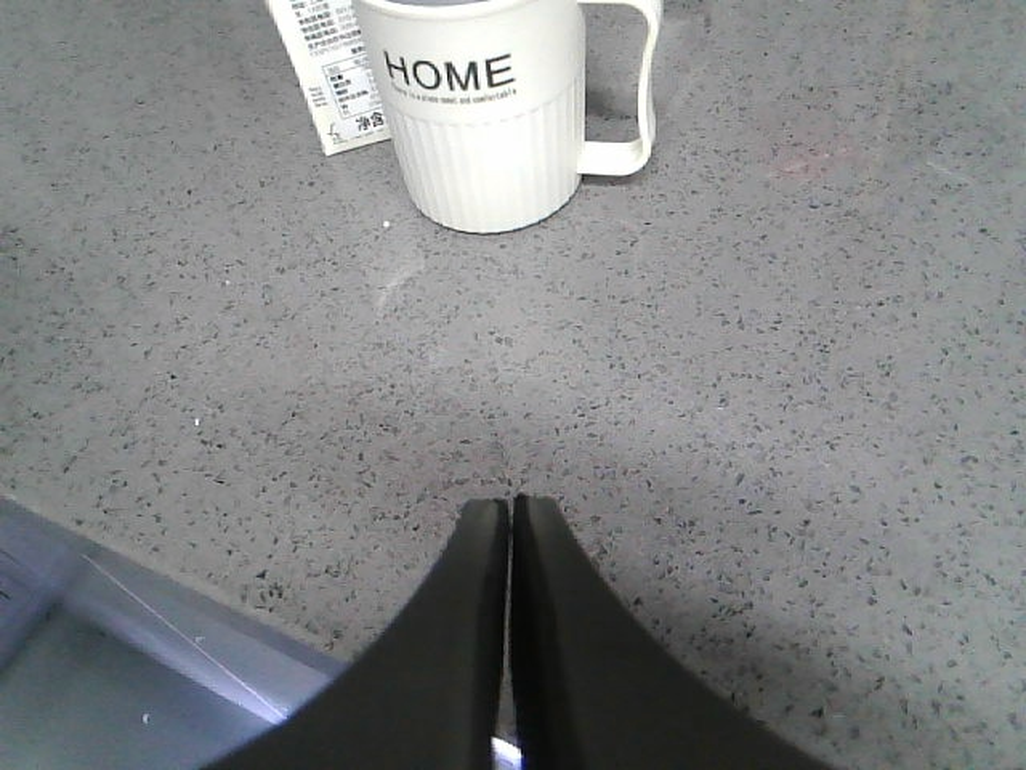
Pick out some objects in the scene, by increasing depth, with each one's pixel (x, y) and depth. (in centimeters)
1. white mug: [481, 100]; 26.9 cm
2. white paper tag: [323, 39]; 31.9 cm

